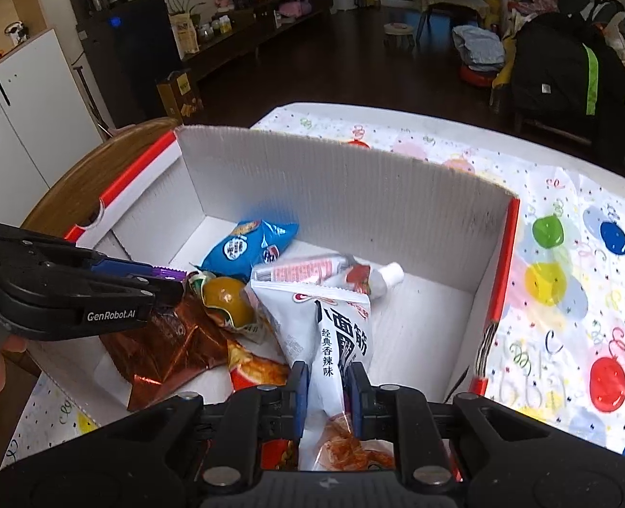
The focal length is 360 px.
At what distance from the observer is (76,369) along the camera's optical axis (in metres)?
0.23

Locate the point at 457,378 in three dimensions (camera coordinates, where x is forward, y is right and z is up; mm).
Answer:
(191, 85, -72)

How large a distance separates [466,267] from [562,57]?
1.61 metres

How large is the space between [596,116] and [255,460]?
1912 millimetres

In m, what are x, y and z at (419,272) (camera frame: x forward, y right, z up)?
(0.278, 0.085, -0.014)

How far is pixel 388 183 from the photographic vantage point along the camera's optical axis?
234 mm

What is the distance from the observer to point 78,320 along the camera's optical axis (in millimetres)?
123

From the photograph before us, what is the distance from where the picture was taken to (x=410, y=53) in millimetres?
2458

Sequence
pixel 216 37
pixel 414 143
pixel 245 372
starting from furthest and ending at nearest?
pixel 216 37 → pixel 414 143 → pixel 245 372

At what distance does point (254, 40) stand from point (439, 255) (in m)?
2.93

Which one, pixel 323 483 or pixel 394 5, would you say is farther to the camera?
pixel 394 5

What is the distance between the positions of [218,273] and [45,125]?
168.7 centimetres

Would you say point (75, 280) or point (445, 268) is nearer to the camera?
point (75, 280)

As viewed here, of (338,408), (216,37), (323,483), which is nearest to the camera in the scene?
(323,483)

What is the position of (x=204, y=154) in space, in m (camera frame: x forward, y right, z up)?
(0.294, -0.094, 0.087)

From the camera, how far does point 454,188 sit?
0.21m

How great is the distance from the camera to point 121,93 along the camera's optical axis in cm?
174.3

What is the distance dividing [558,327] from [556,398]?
2.45 inches

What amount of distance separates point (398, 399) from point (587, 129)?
6.271 ft

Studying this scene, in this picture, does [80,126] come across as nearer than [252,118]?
Yes

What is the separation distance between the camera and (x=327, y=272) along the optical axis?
201mm

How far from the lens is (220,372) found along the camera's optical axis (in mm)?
246

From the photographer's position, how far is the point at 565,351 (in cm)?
22.2
